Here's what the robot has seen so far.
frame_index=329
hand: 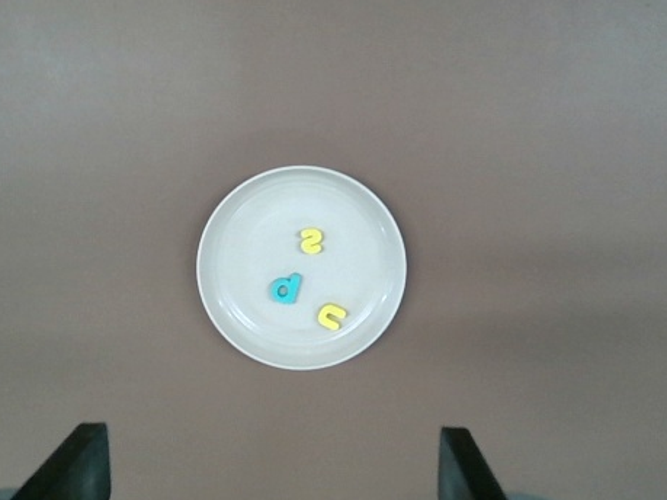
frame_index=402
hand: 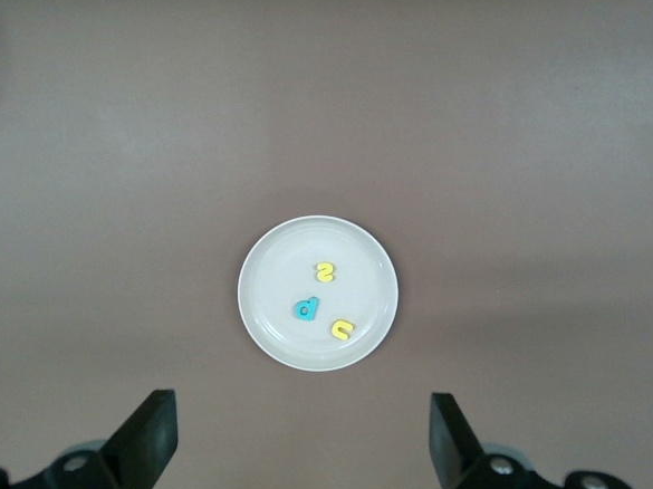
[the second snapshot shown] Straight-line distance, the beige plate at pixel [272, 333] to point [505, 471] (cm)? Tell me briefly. The estimated distance from point [505, 471] to the beige plate at pixel [272, 333] is 47.3 cm.
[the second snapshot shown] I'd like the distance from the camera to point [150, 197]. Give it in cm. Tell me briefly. In camera coordinates, point [150, 197] has a depth of 54.7 cm.
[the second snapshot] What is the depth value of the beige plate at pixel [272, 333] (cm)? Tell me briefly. The beige plate at pixel [272, 333] sits 55.7 cm from the camera.
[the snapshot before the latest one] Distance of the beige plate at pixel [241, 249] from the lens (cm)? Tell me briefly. The z-distance from the camera to the beige plate at pixel [241, 249] is 54.1 cm.
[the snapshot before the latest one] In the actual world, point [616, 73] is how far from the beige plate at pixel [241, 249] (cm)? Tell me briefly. From point [616, 73] to the beige plate at pixel [241, 249] it is 38.9 cm.
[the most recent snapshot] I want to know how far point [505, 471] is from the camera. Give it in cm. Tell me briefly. Point [505, 471] appears at a camera distance of 10.0 cm.
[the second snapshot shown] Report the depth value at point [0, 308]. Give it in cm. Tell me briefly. The z-distance from the camera to point [0, 308] is 57.4 cm.
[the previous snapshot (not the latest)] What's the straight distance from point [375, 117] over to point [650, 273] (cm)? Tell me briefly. From point [375, 117] to point [650, 273] it is 31.3 cm.
